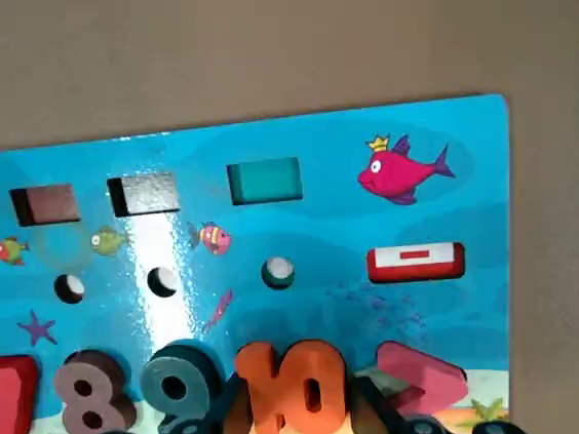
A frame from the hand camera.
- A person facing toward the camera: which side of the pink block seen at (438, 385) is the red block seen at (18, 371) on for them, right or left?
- Right
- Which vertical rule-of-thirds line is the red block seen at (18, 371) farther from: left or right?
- Right
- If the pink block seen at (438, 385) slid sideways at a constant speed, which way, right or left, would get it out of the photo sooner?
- Right
